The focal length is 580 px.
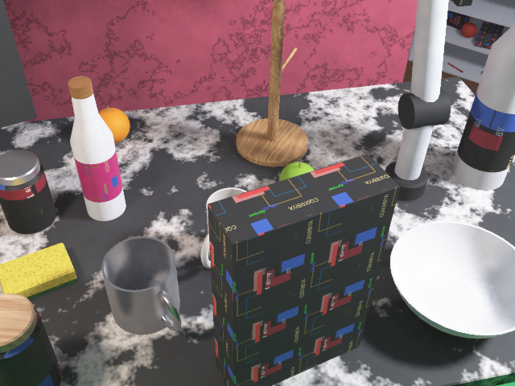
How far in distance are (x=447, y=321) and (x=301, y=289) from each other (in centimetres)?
28.3

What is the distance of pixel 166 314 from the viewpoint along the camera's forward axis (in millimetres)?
740

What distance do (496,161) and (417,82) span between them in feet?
0.693

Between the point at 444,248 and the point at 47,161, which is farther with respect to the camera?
the point at 47,161

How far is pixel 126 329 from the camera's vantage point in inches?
29.32

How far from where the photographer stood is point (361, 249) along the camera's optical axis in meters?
0.591

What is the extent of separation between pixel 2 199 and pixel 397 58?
103.2 cm

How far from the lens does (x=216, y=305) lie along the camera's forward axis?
2.021 feet

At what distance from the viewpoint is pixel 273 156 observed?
3.274 feet

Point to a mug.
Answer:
[142,273]

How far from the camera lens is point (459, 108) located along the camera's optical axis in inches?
44.99

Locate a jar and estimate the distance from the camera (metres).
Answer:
(25,193), 0.812 metres

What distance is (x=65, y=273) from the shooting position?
786mm

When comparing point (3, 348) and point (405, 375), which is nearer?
point (3, 348)

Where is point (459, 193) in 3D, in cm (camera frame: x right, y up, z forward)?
(33.6, -0.1, 96.0)

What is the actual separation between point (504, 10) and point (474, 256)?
2.071 metres

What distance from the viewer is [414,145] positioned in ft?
2.889

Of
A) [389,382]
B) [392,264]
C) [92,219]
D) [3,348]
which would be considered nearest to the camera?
[3,348]

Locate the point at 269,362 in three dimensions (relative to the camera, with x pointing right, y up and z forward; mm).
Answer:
(14, -193, 656)
